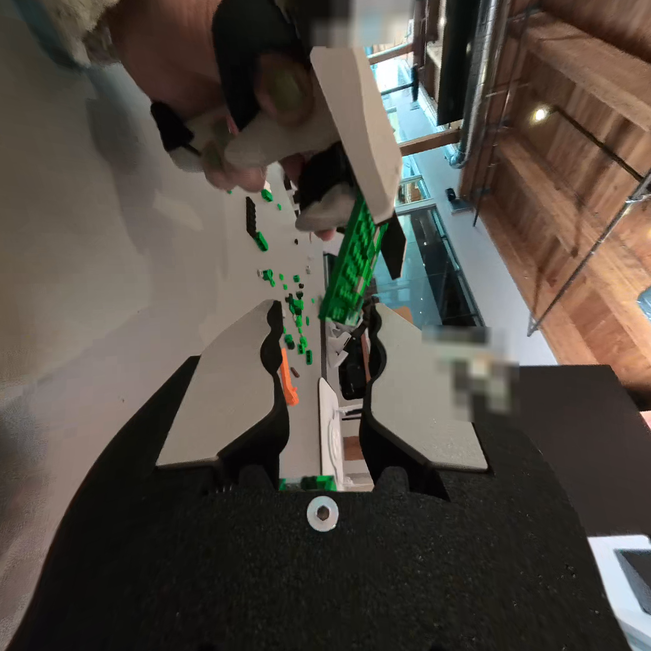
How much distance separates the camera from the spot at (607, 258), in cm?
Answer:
Maybe 279.8 centimeters.
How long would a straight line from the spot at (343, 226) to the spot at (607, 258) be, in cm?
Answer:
I get 394.7 centimeters.
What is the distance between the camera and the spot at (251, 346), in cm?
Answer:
The camera is 9.5 centimeters from the spot at (251, 346).
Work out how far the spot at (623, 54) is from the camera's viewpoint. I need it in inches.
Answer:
Its depth is about 96.0 inches.
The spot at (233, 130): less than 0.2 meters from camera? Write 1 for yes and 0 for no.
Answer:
1
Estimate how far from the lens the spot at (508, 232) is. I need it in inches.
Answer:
The camera is 187.6 inches from the spot at (508, 232).
